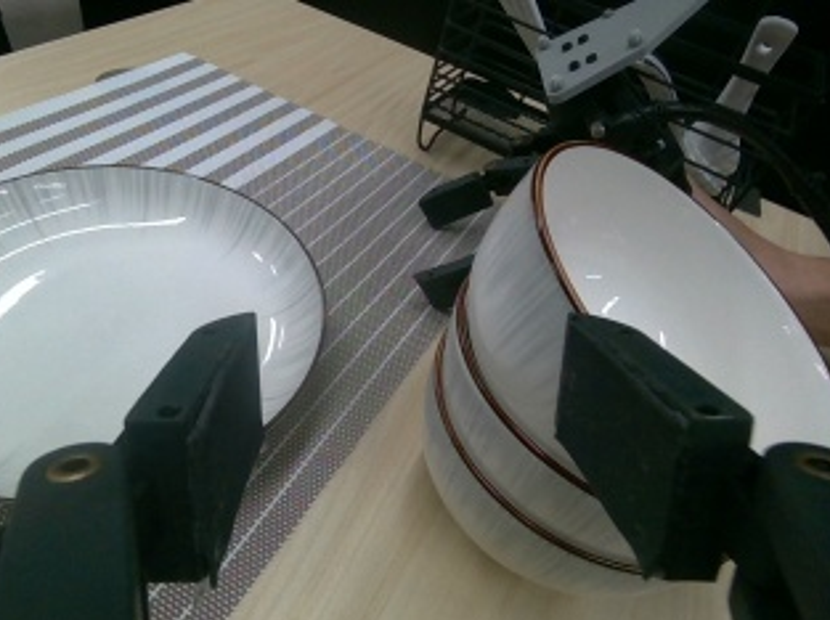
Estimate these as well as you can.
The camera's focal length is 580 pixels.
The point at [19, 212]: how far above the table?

0.9 in

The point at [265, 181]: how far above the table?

0.0 in

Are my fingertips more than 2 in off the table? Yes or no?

yes

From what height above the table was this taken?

8.4 in

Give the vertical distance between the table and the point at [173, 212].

0.7 in

